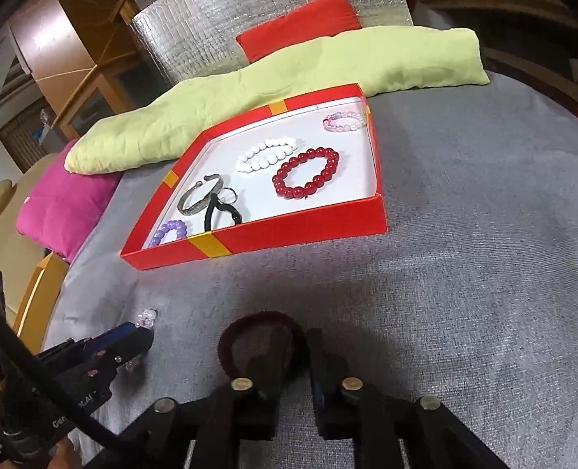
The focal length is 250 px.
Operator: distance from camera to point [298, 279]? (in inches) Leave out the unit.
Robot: 6.1
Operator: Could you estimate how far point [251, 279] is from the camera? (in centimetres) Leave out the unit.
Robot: 17.0
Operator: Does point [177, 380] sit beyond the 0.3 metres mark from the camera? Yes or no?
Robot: no
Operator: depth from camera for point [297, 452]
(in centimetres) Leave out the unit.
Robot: 8.6
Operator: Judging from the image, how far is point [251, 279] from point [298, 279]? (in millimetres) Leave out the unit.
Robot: 35
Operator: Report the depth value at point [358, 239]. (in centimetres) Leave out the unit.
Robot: 15.8
